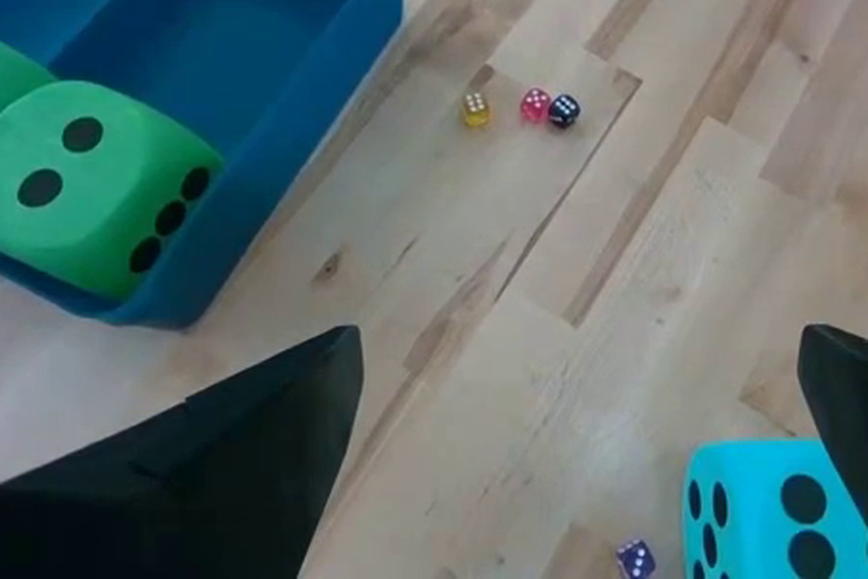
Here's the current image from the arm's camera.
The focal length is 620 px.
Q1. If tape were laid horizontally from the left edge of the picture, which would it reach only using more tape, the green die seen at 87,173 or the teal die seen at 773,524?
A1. the teal die

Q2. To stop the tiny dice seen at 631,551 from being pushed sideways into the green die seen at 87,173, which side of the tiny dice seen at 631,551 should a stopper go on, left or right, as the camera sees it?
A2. left

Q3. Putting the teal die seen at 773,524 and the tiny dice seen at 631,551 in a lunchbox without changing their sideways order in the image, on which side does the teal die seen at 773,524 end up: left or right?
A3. right

